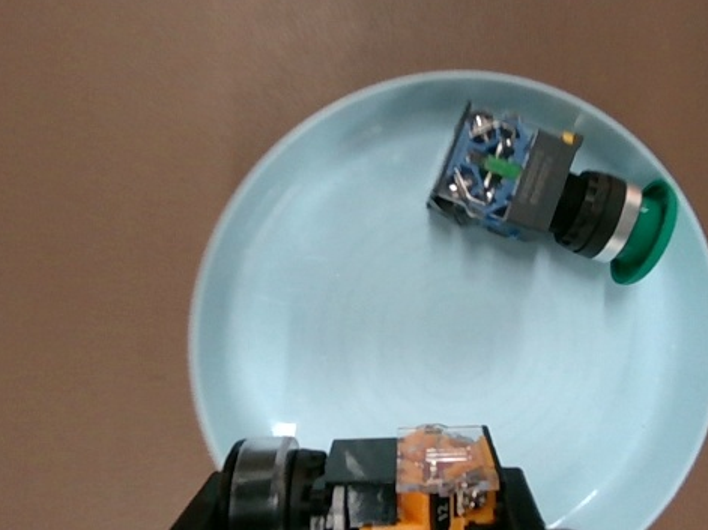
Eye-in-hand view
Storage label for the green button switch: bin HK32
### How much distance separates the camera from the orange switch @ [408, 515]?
5.0 inches

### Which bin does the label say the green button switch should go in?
Bin HK32

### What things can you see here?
I can see a light blue plate, a switch with a green button, an orange and black switch-like part, and a brown surface.

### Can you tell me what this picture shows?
A push-button switch with a green cap rests on a light blue plate on a brown surface, with an orange and black switch-like part at the bottom edge.

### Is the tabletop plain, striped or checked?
Plain

